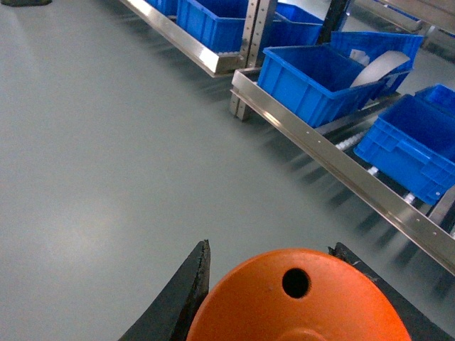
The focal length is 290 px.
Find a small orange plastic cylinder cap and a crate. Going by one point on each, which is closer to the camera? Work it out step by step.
Small orange plastic cylinder cap: pixel (293, 294), depth ≈ 6.5 cm
Crate: pixel (308, 78), depth ≈ 103.1 cm
Depths: 6.5 < 103.1
Closer: small orange plastic cylinder cap
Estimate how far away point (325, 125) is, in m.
1.142
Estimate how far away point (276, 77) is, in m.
1.144
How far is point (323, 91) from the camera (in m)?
1.006
